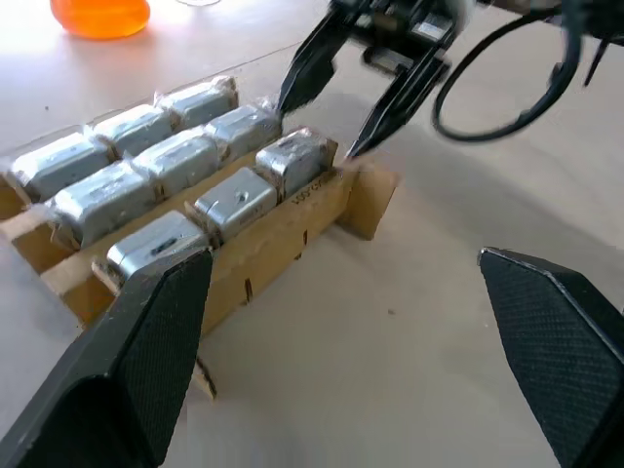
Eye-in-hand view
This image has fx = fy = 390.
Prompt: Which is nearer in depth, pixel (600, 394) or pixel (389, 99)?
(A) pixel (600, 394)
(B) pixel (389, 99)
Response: (A)

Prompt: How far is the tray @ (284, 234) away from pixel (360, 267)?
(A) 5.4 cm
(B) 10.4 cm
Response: (A)

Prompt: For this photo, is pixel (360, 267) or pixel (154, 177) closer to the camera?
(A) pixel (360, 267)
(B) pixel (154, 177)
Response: (B)

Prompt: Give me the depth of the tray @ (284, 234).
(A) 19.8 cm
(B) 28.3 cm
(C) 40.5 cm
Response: (A)

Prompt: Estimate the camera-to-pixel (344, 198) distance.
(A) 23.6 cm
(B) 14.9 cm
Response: (A)

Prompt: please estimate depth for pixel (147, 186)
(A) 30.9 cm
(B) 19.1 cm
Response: (B)

